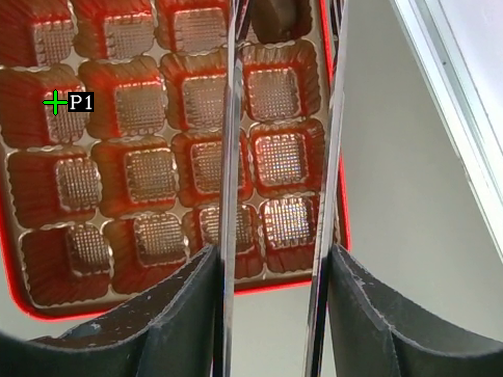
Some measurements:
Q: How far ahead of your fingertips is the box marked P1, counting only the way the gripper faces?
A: 12.9 centimeters.
